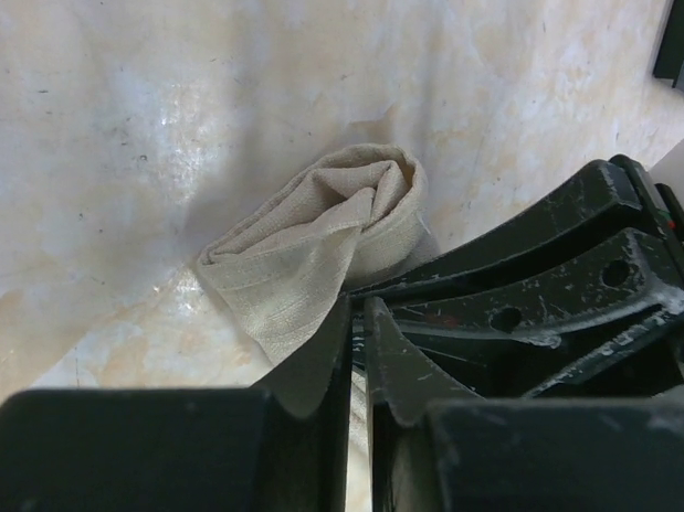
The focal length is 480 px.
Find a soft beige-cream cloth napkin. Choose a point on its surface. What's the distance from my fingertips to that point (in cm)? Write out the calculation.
Where the fingertips would meet: pixel (359, 309), depth ≈ 14.9 cm
Soft beige-cream cloth napkin: pixel (333, 233), depth ≈ 15.6 cm
Ahead = object depth − fingertip depth = 15.6 − 14.9 = 0.7 cm
Right of the fingertips ≈ -0.9 cm
Down from the fingertips ≈ -2.4 cm
Distance = √(ahead² + right² + down²) = √(0.7² + (-0.9)² + (-2.4)²) = 2.7 cm
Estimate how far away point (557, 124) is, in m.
0.299
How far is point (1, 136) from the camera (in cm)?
11.3
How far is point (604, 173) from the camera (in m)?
0.144
